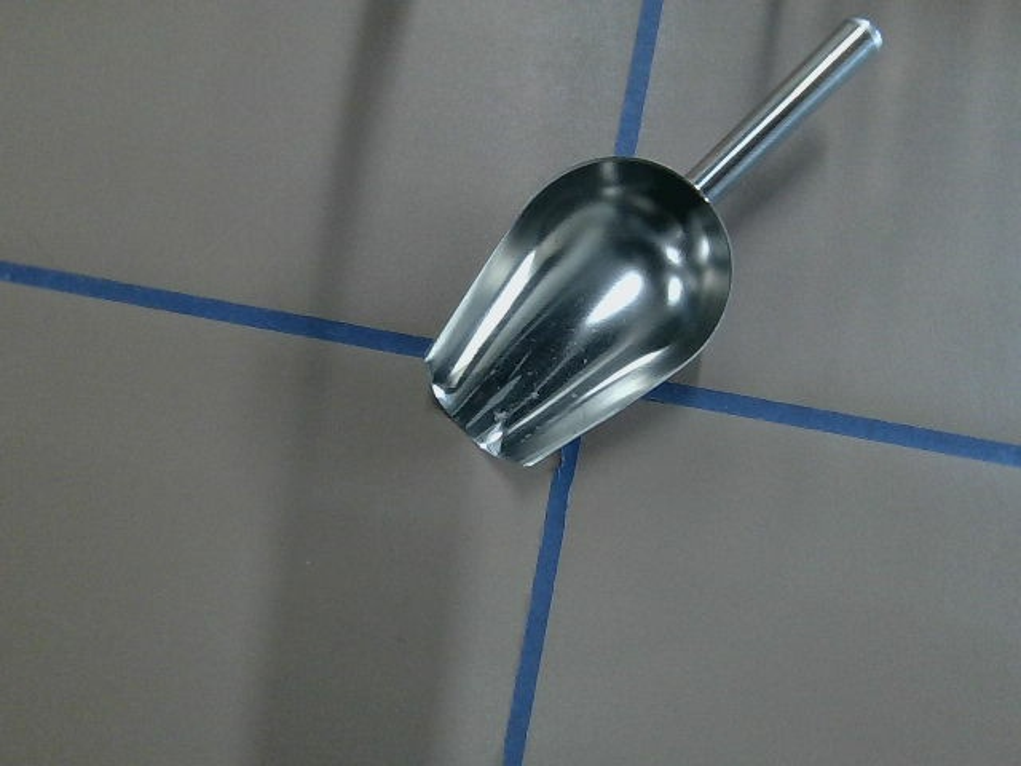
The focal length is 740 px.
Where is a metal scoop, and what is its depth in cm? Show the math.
Location: (600, 294)
Endpoints: (581, 166), (729, 274)
Span in the image = sqrt((729 - 581)^2 + (274 - 166)^2) = 183 px
Real span: about 7.7 cm
Distance from the camera = focal length * real span / span in the image = 740 * 7.7 / 183 = 31.1 cm
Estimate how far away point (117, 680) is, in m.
0.353
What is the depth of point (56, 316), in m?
0.362
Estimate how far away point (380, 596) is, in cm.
35.1
